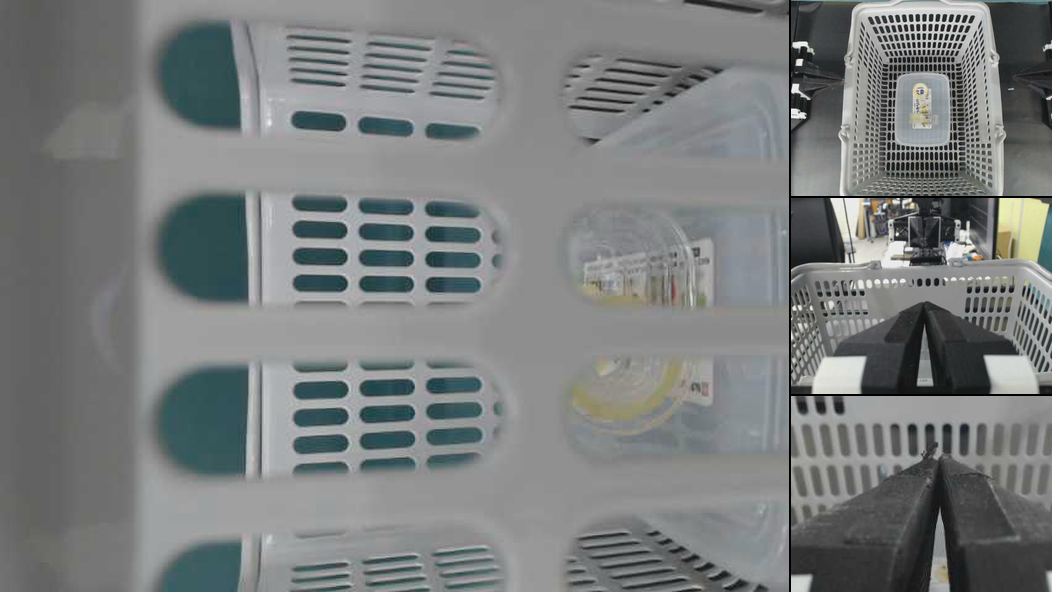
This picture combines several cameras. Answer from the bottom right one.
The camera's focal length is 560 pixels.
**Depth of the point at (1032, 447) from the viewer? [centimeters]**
Roughly 54.1 cm.

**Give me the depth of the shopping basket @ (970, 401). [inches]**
Depth: 19.9 in.

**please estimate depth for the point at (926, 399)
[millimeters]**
That's 507 mm.

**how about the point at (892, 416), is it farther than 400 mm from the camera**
yes

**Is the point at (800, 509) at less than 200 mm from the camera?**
no

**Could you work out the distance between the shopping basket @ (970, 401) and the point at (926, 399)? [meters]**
0.040 m

